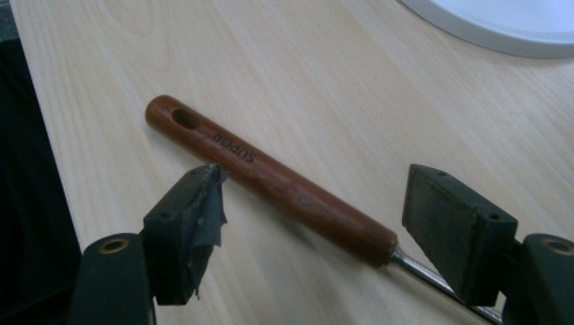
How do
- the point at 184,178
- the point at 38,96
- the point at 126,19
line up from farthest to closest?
the point at 126,19
the point at 38,96
the point at 184,178

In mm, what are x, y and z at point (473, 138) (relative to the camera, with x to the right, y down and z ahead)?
(104, -14, 162)

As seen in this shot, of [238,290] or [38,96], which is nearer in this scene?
[238,290]

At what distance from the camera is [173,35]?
0.172 m

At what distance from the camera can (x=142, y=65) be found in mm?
161

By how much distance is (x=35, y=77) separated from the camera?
151 millimetres

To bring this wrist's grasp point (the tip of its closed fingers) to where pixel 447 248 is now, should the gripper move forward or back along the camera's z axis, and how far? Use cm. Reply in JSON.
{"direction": "back", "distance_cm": 3.4}

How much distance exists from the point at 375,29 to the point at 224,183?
14.0 centimetres

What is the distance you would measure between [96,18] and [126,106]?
67mm

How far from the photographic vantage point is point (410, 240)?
0.440 feet

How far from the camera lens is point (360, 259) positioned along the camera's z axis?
12.1 cm

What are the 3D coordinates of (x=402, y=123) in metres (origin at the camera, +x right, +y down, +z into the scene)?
(0.064, -0.022, 0.161)

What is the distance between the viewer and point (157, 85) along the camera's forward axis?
0.157m

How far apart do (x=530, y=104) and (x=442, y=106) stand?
0.191ft

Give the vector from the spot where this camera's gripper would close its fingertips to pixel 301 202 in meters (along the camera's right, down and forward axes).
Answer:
(-0.003, 0.008, 0.008)

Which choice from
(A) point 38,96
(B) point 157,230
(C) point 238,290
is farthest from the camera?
(A) point 38,96

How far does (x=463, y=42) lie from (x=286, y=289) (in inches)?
7.49

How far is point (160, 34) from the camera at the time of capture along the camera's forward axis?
17.1 cm

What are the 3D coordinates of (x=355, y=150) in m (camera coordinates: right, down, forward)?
(0.036, -0.006, 0.152)

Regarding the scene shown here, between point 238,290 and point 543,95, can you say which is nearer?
point 238,290

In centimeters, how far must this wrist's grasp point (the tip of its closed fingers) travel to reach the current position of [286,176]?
1.5

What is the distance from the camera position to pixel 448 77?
0.179 metres

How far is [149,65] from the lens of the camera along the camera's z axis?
16.2 cm

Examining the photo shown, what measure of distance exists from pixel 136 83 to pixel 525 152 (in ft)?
0.709

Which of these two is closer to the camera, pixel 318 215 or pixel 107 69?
pixel 318 215

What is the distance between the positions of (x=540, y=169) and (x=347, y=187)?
0.359 feet

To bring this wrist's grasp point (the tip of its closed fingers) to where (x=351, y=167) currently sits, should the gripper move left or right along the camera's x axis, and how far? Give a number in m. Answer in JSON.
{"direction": "right", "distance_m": 0.024}
